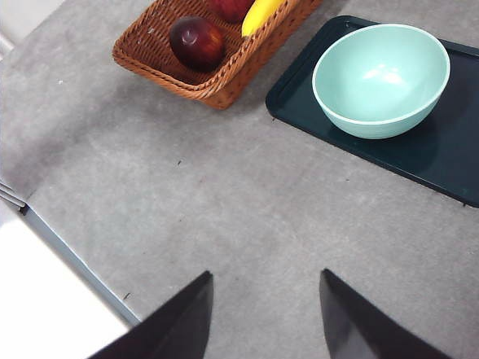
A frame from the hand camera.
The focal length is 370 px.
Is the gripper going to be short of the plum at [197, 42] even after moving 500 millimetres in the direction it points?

No

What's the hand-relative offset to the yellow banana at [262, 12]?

Left: 2 millimetres, up: 115 millimetres, forward: 377 millimetres

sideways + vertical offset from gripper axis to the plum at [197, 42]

Left: 80 millimetres, up: 82 millimetres

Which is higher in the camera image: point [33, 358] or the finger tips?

The finger tips

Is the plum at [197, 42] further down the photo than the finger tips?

No

